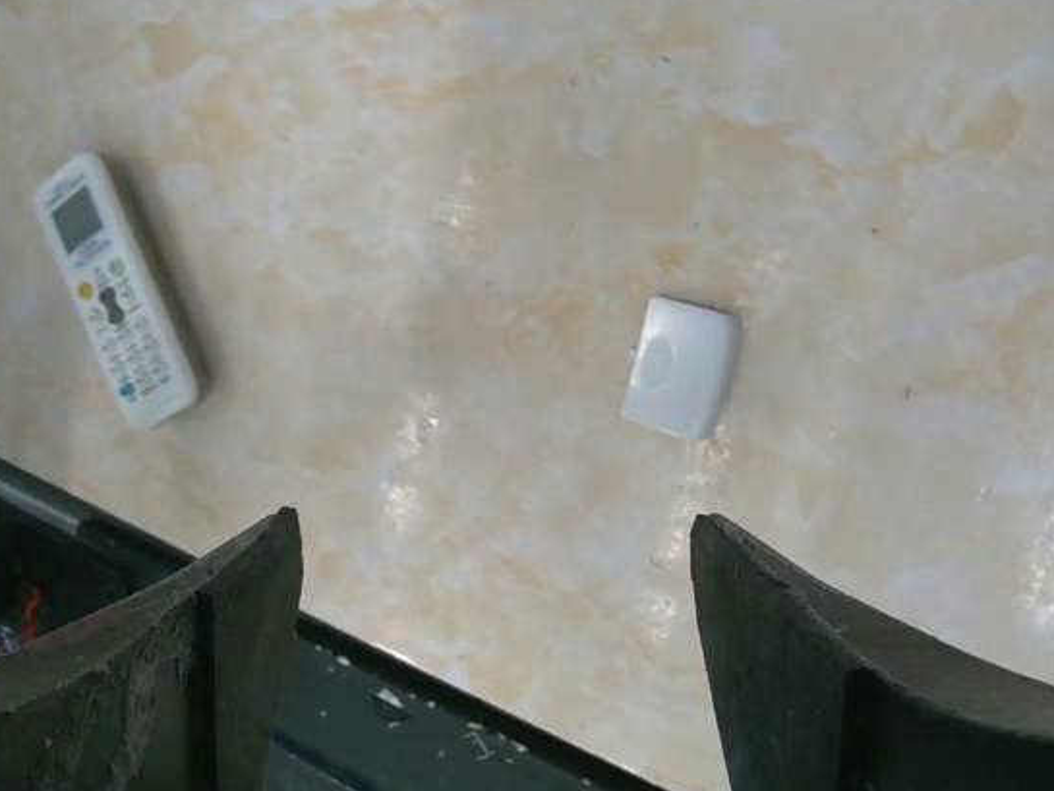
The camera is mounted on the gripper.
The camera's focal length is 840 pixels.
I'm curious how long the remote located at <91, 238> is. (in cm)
About 13.1 cm

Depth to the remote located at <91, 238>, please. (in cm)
About 39.9 cm

